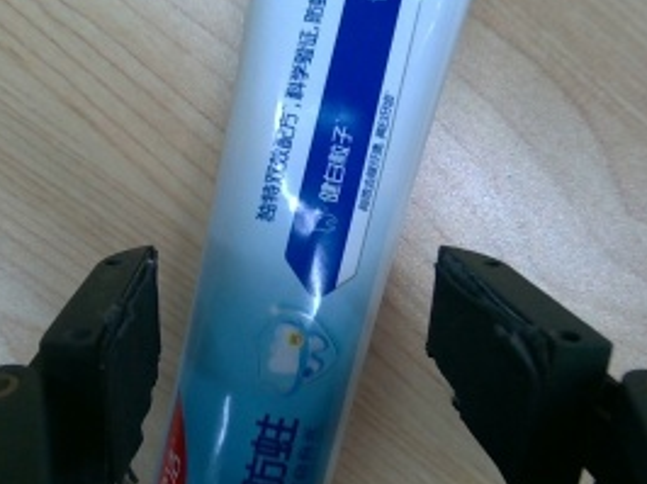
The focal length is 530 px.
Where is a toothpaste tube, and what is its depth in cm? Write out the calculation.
Position in the image: (351, 25)
Opposite edges: (211, 232), (387, 270)
Apparent size = √((387 − 211)² + (270 − 232)²) = 180 px
Physical size ≈ 3.7 cm
Distance = focal length × physical size / apparent size = 530 × 3.7 / 180 = 10.9 cm
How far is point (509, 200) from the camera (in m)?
0.128
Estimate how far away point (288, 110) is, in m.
0.103
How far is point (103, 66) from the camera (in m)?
0.134
